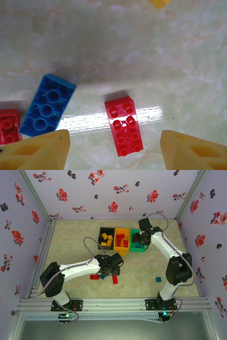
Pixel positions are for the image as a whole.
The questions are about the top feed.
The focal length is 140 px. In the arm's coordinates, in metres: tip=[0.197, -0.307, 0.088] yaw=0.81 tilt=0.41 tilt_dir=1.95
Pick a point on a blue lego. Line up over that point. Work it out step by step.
Blue lego: pixel (47, 105)
Going straight down, the gripper lands at: (105, 102)
Offset right in the picture ~ -0.060 m
Offset up in the picture ~ 0.001 m
Picture right, in the arm's axes = (cos(yaw), sin(yaw)) = (cos(0.81), sin(0.81)) = (0.689, 0.724)
Picture up, in the arm's axes = (-sin(yaw), cos(yaw)) = (-0.724, 0.689)
Move = offset right * picture right + offset up * picture up = -0.060 * (0.689, 0.724) + 0.001 * (-0.724, 0.689) = (-0.042, -0.043) m
Goal = tip + move = (0.197, -0.307) + (-0.042, -0.043) = (0.155, -0.350) m
Length of the move = sqrt((-0.042)**2 + (-0.043)**2) = 0.060 m
Lined up before moving (within 0.02 m)? 0.060 >= 0.02, so no
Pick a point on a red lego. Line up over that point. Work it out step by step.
Red lego: pixel (124, 126)
Going straight down, the gripper lands at: (105, 102)
Offset right in the picture ~ 0.021 m
Offset up in the picture ~ -0.026 m
Picture right, in the arm's axes = (cos(yaw), sin(yaw)) = (cos(0.81), sin(0.81)) = (0.689, 0.724)
Picture up, in the arm's axes = (-sin(yaw), cos(yaw)) = (-0.724, 0.689)
Move = offset right * picture right + offset up * picture up = 0.021 * (0.689, 0.724) + (-0.026) * (-0.724, 0.689) = (0.033, -0.003) m
Goal = tip + move = (0.197, -0.307) + (0.033, -0.003) = (0.230, -0.310) m
Length of the move = sqrt(0.033**2 + (-0.003)**2) = 0.033 m
Lined up before moving (within 0.02 m)? 0.033 >= 0.02, so no
